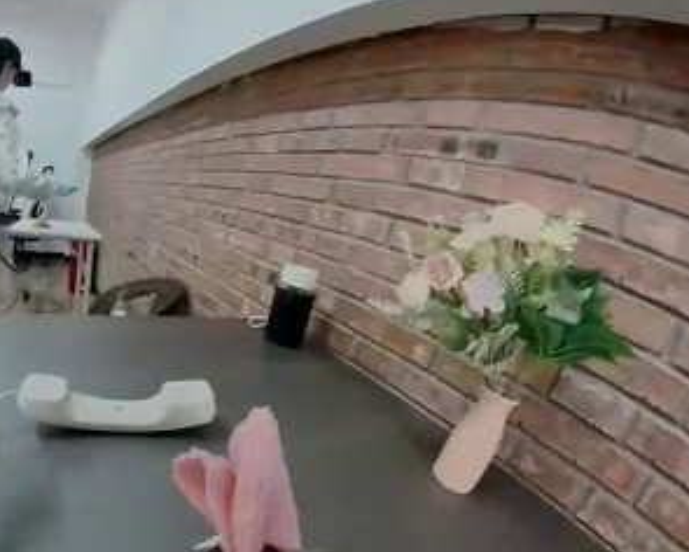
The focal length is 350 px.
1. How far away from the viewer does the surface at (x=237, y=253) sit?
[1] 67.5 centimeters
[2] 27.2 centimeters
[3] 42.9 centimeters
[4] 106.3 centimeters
4
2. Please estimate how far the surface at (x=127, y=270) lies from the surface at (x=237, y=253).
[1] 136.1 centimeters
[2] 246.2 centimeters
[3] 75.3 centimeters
1
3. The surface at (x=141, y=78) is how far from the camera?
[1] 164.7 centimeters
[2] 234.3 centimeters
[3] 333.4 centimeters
1
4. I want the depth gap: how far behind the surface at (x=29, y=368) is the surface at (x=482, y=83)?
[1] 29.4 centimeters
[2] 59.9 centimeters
1
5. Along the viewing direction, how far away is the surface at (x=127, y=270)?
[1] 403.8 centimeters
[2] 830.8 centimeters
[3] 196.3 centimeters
3
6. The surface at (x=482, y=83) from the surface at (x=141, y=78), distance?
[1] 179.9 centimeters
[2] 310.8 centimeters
1
